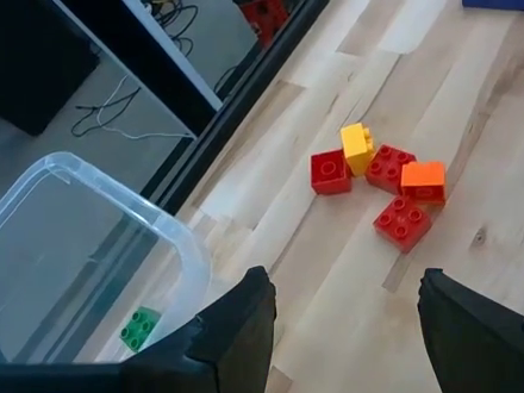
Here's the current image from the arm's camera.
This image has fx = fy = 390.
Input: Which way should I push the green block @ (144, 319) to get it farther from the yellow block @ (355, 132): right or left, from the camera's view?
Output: left
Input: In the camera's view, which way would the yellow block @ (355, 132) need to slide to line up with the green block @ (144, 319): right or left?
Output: left
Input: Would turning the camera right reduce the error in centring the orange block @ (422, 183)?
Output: yes
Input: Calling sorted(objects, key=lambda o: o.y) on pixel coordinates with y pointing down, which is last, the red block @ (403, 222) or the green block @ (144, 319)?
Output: the green block
